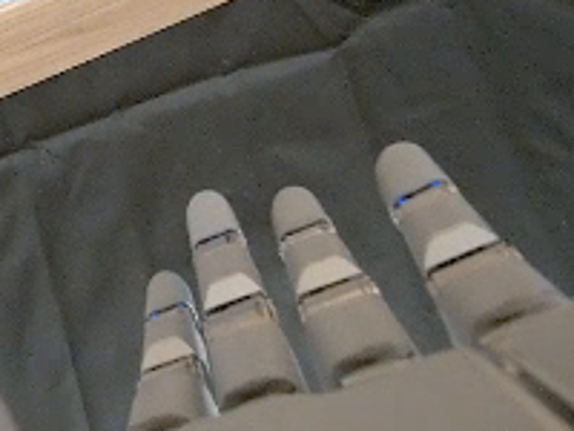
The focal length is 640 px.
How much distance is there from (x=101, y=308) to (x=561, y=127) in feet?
1.328

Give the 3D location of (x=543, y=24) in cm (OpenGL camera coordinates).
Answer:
(19.6, 14.4, -63.9)

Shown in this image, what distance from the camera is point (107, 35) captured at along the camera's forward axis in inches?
20.47

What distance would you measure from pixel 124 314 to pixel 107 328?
1.9 centimetres

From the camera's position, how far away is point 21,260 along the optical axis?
1.735 feet

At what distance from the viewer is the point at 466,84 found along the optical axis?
62.2cm

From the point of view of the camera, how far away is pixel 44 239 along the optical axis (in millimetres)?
535

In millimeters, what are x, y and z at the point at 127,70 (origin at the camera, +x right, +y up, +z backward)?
(-143, 121, -566)

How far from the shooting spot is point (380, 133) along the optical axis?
60.3 centimetres

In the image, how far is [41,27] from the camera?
0.437 metres

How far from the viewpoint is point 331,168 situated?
0.592 m

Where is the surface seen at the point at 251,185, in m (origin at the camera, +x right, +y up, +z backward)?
(-0.036, 0.024, -0.577)

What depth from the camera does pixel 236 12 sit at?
1.936ft

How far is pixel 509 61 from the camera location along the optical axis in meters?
0.630
